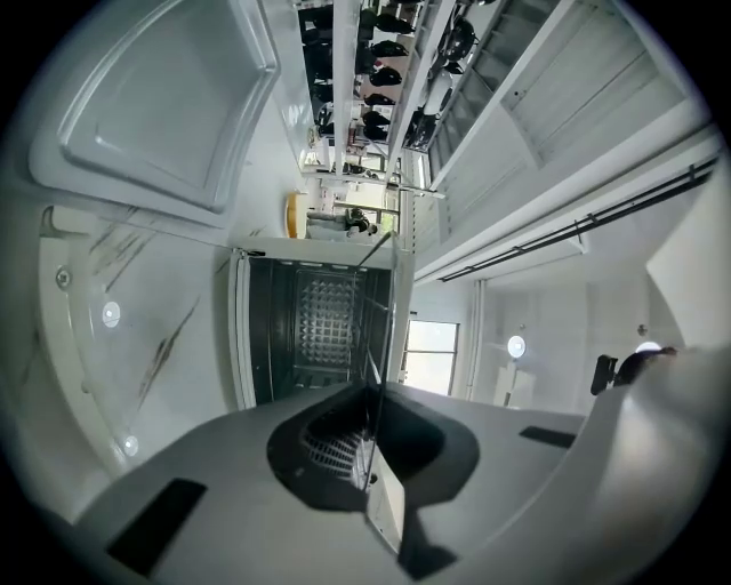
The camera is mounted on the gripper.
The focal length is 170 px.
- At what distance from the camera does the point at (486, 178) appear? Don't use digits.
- one hundred ninety-seven centimetres
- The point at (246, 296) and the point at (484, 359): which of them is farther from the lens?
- the point at (484, 359)
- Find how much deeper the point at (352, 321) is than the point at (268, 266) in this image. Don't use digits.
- twenty-two centimetres
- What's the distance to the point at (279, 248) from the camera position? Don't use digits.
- twenty-two centimetres
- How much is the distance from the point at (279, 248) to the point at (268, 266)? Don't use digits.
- seven centimetres
